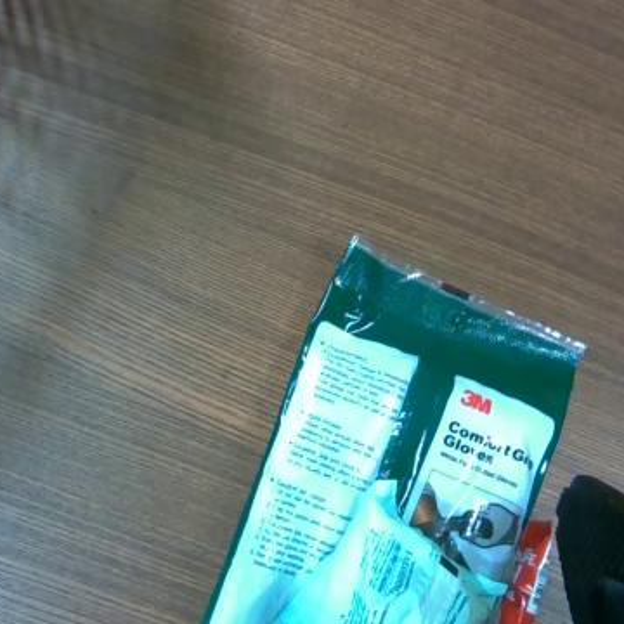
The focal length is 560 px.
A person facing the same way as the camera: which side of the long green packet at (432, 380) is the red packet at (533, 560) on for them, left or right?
Right.

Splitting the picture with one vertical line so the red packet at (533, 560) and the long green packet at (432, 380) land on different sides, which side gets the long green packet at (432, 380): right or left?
Left.

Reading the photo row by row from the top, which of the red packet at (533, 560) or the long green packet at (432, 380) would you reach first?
The long green packet.

